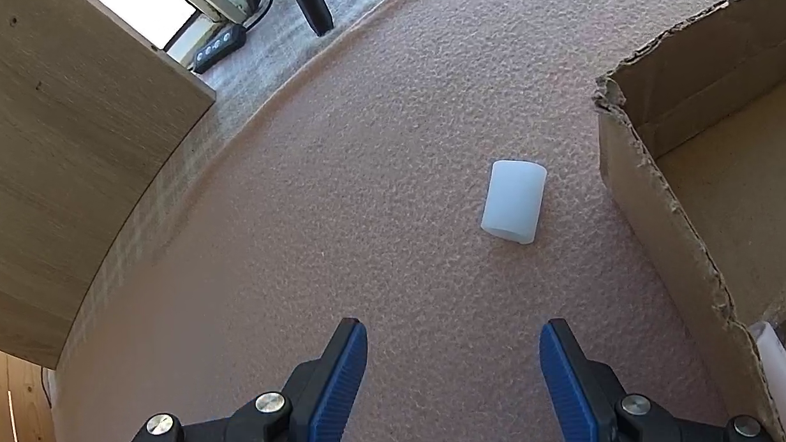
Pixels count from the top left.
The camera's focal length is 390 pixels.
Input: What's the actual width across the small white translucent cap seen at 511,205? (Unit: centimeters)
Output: 2.0 centimeters
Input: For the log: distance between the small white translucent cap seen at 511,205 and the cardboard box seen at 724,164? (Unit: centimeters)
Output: 8.5 centimeters
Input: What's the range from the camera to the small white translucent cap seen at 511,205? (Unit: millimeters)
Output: 144 millimeters
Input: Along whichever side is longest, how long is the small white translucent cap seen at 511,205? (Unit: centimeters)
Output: 3.0 centimeters
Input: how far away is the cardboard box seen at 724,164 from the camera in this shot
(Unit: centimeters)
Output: 12.2 centimeters
